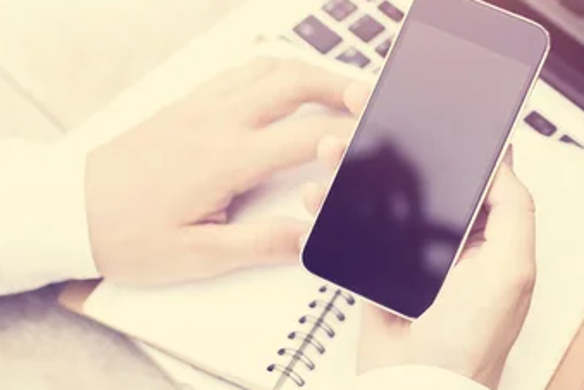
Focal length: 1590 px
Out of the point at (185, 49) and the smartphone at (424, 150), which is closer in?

The smartphone at (424, 150)

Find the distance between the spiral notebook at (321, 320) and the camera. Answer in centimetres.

67.7 cm

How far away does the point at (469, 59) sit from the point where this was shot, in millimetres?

662 mm

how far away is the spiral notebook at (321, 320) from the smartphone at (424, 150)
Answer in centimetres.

8.6 cm

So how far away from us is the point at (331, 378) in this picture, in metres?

0.669 m

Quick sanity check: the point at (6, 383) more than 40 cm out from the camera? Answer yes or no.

Yes

